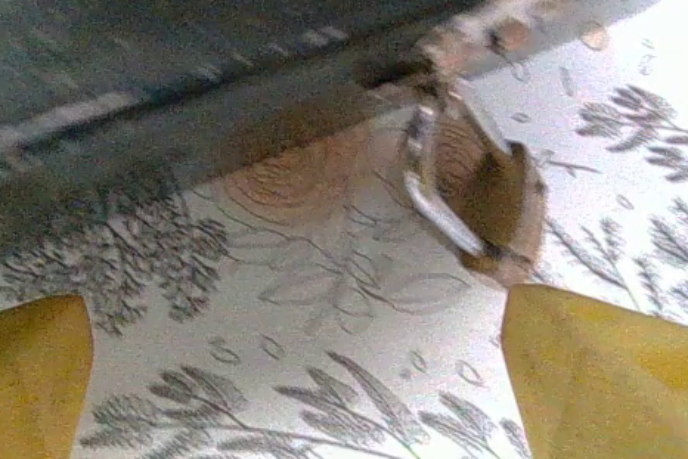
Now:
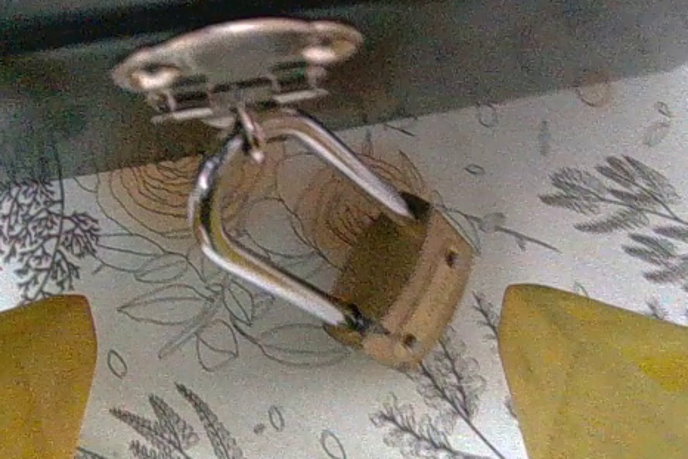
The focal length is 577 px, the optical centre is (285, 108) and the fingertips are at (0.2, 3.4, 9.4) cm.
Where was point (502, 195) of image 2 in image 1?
[546, 134]
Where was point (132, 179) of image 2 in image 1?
[244, 180]
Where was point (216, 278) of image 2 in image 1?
[338, 251]
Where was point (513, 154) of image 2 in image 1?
[546, 99]
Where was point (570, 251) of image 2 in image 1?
[609, 171]
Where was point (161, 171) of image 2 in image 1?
[268, 169]
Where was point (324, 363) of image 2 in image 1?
[447, 305]
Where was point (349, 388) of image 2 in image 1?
[472, 321]
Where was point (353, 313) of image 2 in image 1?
[487, 244]
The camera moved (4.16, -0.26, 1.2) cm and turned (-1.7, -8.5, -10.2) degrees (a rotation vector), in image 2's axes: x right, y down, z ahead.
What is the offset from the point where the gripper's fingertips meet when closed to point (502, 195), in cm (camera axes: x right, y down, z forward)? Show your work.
Match in image 1: (546, 134)
Lens distortion: small
Corrected for the turn = (546, 134) rotated by (1.7, 8.5, 10.2) degrees = (648, 176)
Shift in x = 648 − 502 = 146 px
Pixels from centre = 648 − 285 = 363 px
Depth = (focal length × move right − pixels from centre × move ahead) ÷ shift = (577 × 4.16 − 363 × 1.2) ÷ 146 = (2400.32 − 435.6) ÷ 146 = 1964.72 ÷ 146 = 13.5 cm
Right of the camera = (x − centre x) × depth ÷ focal length = (502 − 285) × 13.5 ÷ 577 = 5.1 cm
Down from the camera = (y − centre y) × depth ÷ focal length = (195 − 108) × 13.5 ÷ 577 = 2.0 cm
From the fingertips = (right, down, depth) − fingertips = (5.1, 2.0, 13.5) − (0.2, 3.4, 9.4) = (4.9, -1.4, 4.1) cm
Would the fingertips close on that exact spot? no
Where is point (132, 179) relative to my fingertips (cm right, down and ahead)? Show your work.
Match in image 1: (244, 180)
Lens distortion: small
Corrected for the turn = (244, 180) rotated by (1.7, 8.5, 10.2) degrees = (319, 162)
Shift in x = 319 − 132 = 187 px
Pixels from centre = 319 − 285 = 34 px
Depth = (focal length × move right − pixels from centre × move ahead) ÷ shift = (577 × 4.16 − 34 × 1.2) ÷ 187 = (2400.32 − 40.8) ÷ 187 = 2359.52 ÷ 187 = 12.6 cm
Right of the camera = (x − centre x) × depth ÷ focal length = (132 − 285) × 12.6 ÷ 577 = -3.3 cm
Down from the camera = (y − centre y) × depth ÷ focal length = (179 − 108) × 12.6 ÷ 577 = 1.6 cm
From the fingertips = (right, down, depth) − fingertips = (-3.3, 1.6, 12.6) − (0.2, 3.4, 9.4) = (-3.5, -1.8, 3.2) cm
Would the fingertips close on that exact spot? no
